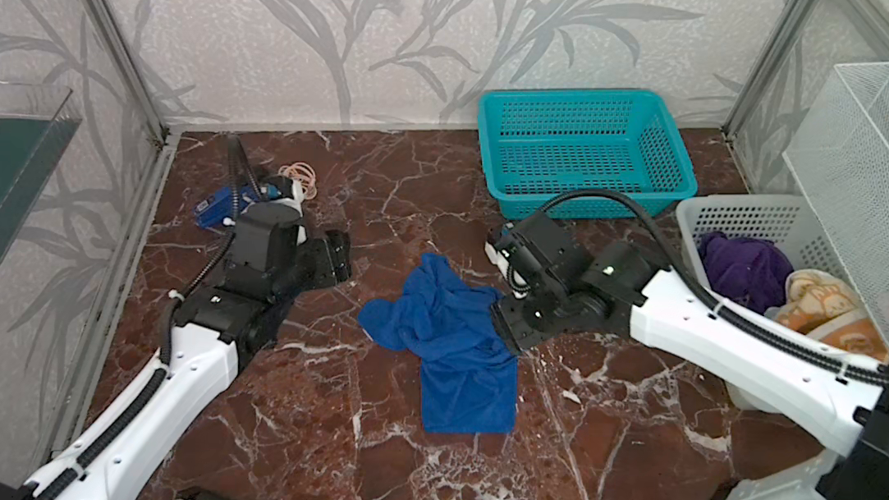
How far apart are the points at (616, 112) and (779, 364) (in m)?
0.78
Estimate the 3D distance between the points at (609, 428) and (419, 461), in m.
0.28
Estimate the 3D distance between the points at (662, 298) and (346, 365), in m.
0.55
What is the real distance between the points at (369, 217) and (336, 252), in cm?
35.8
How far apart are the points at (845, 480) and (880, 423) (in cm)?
6.1
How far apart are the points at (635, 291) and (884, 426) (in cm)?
19.3
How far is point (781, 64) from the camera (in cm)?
113.1
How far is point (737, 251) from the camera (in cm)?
93.8
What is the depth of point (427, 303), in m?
0.95
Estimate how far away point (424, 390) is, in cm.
89.0
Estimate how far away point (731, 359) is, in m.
0.48
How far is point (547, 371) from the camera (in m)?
0.92
